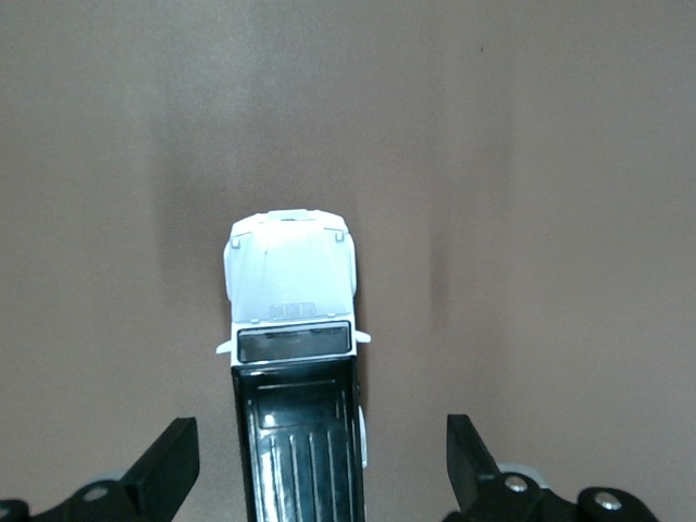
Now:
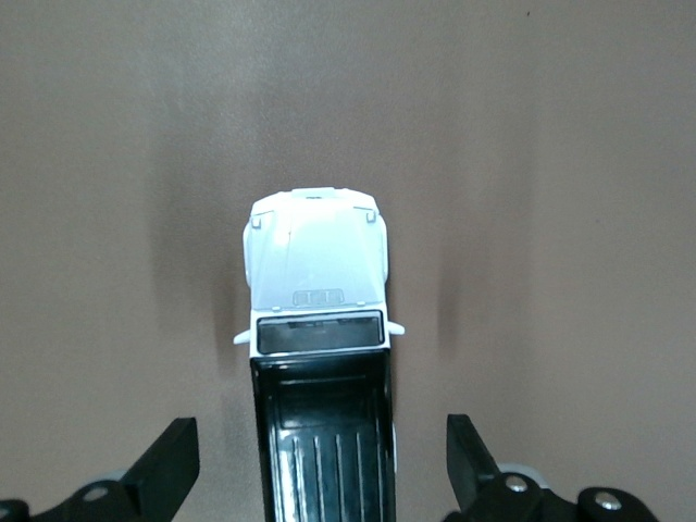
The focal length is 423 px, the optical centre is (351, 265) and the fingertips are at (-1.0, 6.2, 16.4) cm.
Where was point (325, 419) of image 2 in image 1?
[299, 420]
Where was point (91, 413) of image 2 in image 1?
[82, 418]
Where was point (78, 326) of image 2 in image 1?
[69, 338]
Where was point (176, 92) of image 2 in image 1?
[160, 121]
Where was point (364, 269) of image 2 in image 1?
[334, 284]
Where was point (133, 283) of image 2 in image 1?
[121, 297]
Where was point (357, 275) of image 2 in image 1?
[327, 290]
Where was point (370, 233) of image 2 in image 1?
[339, 251]
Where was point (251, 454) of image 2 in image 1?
[234, 453]
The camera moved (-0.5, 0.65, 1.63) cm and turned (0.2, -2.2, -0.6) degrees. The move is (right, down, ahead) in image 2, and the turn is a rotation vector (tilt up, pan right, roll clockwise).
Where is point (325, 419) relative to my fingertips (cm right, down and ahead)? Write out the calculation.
Match in image 1: (299, 420)
Lens distortion: small
Without the rotation = (299, 420) rotated by (-0.2, 2.2, 0.6) degrees = (314, 421)
Disparity in x = 314 - 325 = -11 px
Pixels from centre = 314 - 351 = -37 px
Depth = (focal length × move right - pixels from centre × move ahead) / disparity = (423 × (-0.5) - (-37) × 1.63) / (-11) = (-211.5 - (-60.31)) / (-11) = -151.19 / (-11) = 13.7 cm
Right of the camera = (x - centre x) × depth / focal length = (325 - 351) × 13.7 / 423 = -0.8 cm
Down from the camera = (y - centre y) × depth / focal length = (419 - 265) × 13.7 / 423 = 5.0 cm
From the fingertips = (right, down, depth) - fingertips = (-0.8, 5.0, 13.7) - (-1.0, 6.2, 16.4) = (0.2, -1.2, -2.7) cm
Is that point where the fingertips would close? maybe
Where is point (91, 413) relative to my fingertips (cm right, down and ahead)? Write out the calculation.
Match in image 1: (82, 418)
Lens distortion: small, but the point shifts too little to triangulate reliably
Depth ≈ 17.6 cm
Right of the camera = (x - centre x) × depth / focal length = (91 - 351) × 17.6 / 423 = -10.8 cm
Down from the camera = (y - centre y) × depth / focal length = (413 - 265) × 17.6 / 423 = 6.2 cm
From the fingertips = (right, down, depth) - fingertips = (-10.8, 6.2, 17.6) - (-1.0, 6.2, 16.4) = (-9.8, 0.0, 1.2) cm
Is that point where the fingertips would close? no
